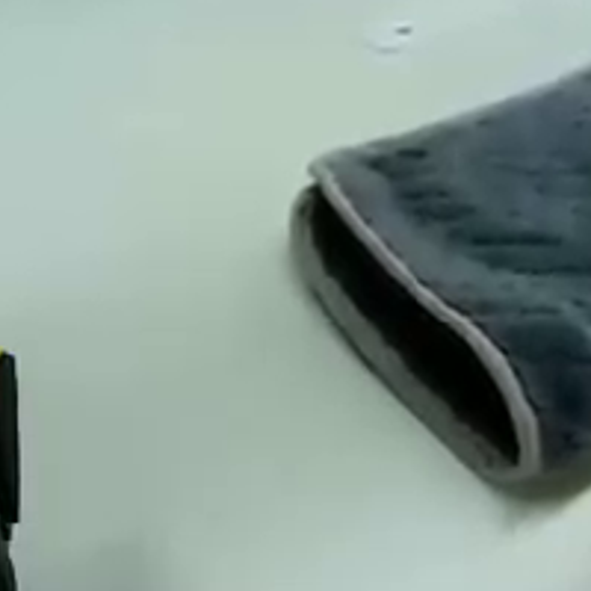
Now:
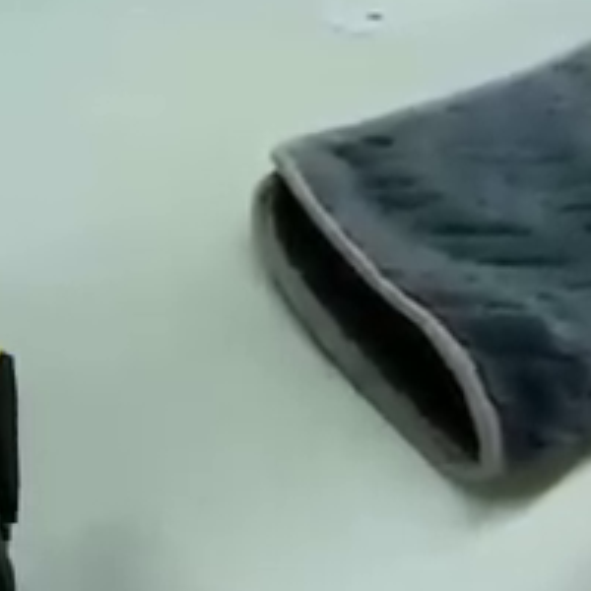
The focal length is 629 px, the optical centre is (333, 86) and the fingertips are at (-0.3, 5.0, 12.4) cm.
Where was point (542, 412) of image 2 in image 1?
[577, 414]
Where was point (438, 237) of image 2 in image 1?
[475, 247]
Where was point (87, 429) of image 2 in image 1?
[115, 440]
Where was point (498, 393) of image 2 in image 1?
[537, 397]
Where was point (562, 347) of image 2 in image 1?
out of view
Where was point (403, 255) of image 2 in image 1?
[441, 265]
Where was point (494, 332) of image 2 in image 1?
[531, 338]
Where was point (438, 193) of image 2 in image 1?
[472, 205]
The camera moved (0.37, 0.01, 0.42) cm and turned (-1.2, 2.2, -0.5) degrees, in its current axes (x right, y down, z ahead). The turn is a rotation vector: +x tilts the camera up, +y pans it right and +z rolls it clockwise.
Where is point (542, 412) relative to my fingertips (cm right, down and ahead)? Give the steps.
In image 1: (577, 414)
Lens distortion: too large to triangulate
Depth ≈ 13.7 cm
Right of the camera ≈ 5.3 cm
Down from the camera ≈ 8.2 cm
Offset = (right, down, depth) - fingertips = (5.3, 8.2, 13.7) - (-0.3, 5.0, 12.4) = (5.6, 3.2, 1.3) cm
Between the fingers? no
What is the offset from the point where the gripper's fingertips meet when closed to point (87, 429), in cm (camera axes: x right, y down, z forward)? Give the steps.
In image 1: (115, 440)
Lens distortion: too large to triangulate
Depth ≈ 15.8 cm
Right of the camera ≈ -7.4 cm
Down from the camera ≈ 10.3 cm
Offset = (right, down, depth) - fingertips = (-7.4, 10.3, 15.8) - (-0.3, 5.0, 12.4) = (-7.1, 5.3, 3.4) cm
Between the fingers? no
